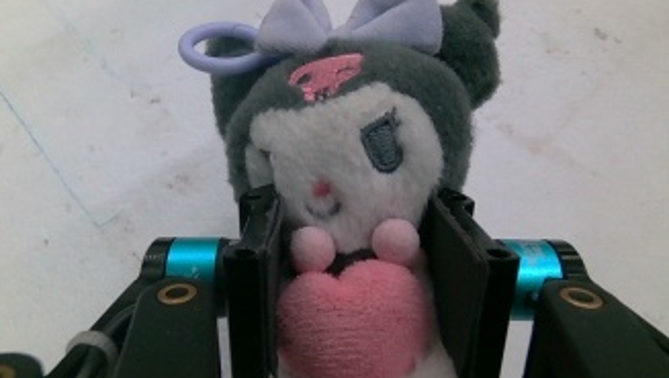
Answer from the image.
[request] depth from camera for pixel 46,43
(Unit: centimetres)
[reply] 25 cm.
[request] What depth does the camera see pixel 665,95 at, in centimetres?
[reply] 24 cm.
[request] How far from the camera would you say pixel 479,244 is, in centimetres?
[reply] 8 cm.
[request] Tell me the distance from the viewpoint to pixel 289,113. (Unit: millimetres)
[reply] 89 mm.
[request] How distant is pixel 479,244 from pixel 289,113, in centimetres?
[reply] 4 cm.
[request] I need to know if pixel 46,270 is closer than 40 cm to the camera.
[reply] Yes.
